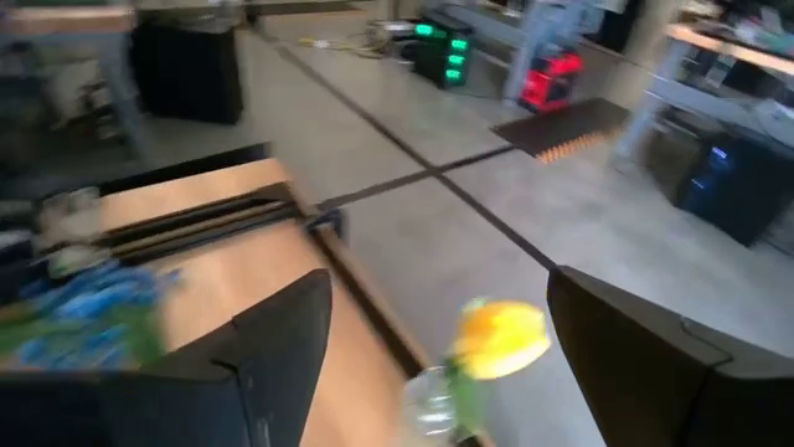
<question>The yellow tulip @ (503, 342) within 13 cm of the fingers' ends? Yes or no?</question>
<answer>Yes.</answer>
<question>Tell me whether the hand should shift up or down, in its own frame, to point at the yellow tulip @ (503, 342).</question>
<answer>Down.</answer>
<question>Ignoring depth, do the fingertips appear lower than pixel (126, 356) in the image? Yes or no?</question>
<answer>No.</answer>
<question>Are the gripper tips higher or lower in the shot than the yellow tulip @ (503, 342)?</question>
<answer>Higher.</answer>
